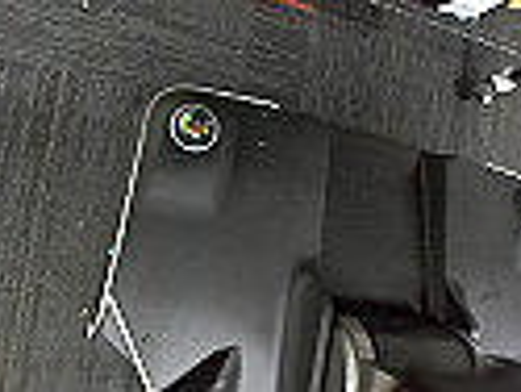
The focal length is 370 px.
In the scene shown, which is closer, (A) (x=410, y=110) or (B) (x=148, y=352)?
(B) (x=148, y=352)

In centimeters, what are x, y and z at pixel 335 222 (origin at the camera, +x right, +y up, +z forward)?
(10.1, -3.7, 49.7)

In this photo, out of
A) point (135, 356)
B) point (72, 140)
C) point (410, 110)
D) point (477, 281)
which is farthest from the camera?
point (410, 110)

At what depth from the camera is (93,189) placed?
2.129 ft

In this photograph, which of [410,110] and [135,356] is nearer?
[135,356]

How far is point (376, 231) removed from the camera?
512 millimetres

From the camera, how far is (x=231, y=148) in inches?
17.35

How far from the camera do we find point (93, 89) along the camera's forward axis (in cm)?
66.0

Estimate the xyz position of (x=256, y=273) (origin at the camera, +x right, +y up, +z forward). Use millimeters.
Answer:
(-4, -86, 418)

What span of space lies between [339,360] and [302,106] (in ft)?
1.72

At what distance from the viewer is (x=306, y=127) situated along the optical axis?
47.9 centimetres

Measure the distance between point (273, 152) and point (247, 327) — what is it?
20.5 cm

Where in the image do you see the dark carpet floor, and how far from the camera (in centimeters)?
(31, 210), 62.3 centimeters

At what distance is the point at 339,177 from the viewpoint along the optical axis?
51.8 cm

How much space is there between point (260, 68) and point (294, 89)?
0.255ft

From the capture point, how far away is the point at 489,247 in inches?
20.59

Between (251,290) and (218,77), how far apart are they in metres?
0.46

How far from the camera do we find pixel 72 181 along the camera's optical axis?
642 millimetres
